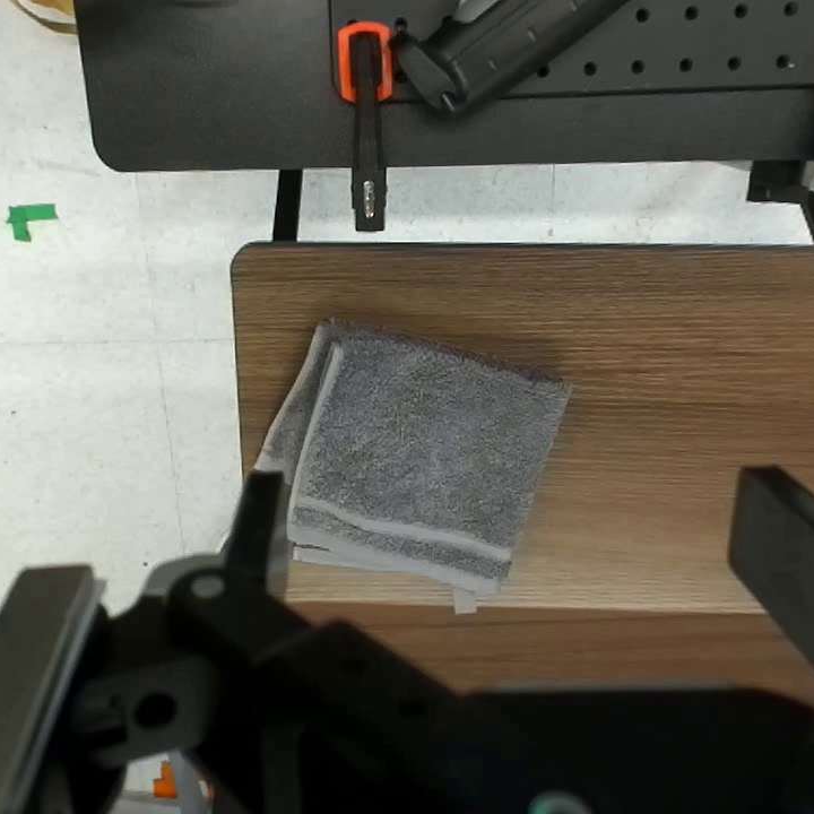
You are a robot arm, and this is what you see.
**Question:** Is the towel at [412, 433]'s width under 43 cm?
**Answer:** yes

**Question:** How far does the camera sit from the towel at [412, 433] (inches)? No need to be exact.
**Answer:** around 22 in

